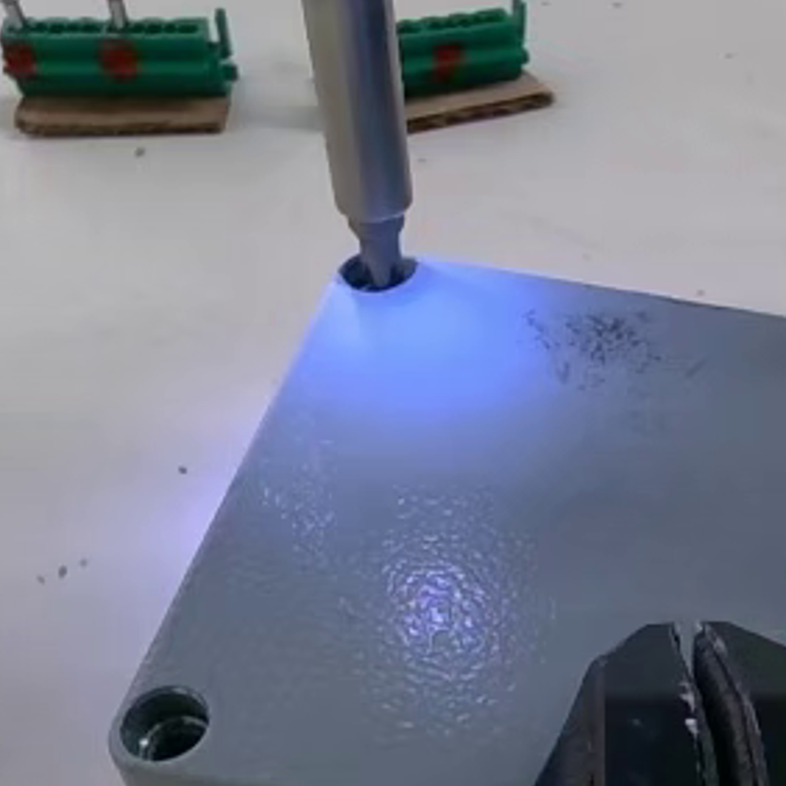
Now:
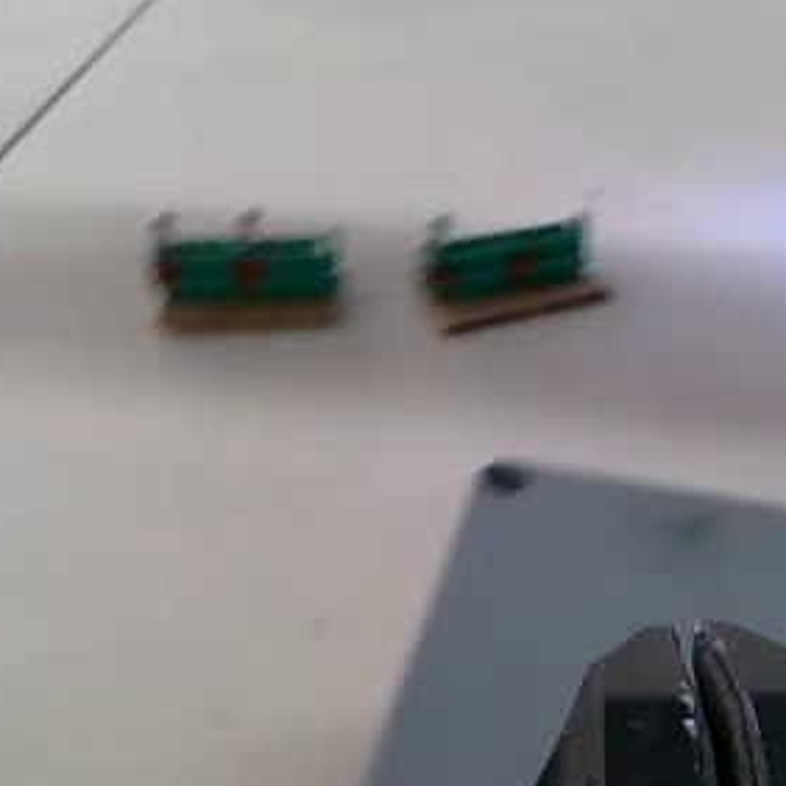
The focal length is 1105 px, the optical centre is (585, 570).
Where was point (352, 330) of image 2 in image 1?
[248, 132]
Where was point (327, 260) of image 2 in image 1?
[218, 47]
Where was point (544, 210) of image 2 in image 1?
[483, 3]
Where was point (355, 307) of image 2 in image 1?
[252, 105]
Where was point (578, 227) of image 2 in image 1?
[518, 13]
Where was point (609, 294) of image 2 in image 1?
[554, 96]
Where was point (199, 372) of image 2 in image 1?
[62, 177]
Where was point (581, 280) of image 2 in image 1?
[521, 79]
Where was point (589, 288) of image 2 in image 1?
[531, 89]
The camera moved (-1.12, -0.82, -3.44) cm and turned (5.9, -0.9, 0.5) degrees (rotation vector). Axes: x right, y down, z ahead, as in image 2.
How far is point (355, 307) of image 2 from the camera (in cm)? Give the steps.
Match in image 1: (252, 105)
Lens distortion: small
With the camera's turn undone = (252, 105) rotated by (-5.9, 0.9, -0.5) degrees = (279, 238)
Shift in x = 279 − 355 = -76 px
Pixels from centre = 279 − 585 = -306 px
Depth = (focal length × move right − pixels from centre × move ahead) / shift = (1105 × (-1.12) − (-306) × (-3.44)) / (-76) = (-1237.6 − 1052.64) / (-76) = -2290.24 / (-76) = 30.1 cm
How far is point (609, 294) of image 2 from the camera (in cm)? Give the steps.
Match in image 1: (554, 96)
Lens distortion: small
With the camera's turn undone = (554, 96) rotated by (-5.9, 0.9, -0.5) degrees = (569, 226)
Shift in y = 226 − 294 = -68 px
Pixels from centre = 226 − 570 = -344 px
Depth = (focal length × move down − pixels from centre × move ahead) / shift = (1105 × (-0.82) − (-344) × (-3.44)) / (-68) = (-906.1 − 1183.36) / (-68) = -2089.46 / (-68) = 30.7 cm
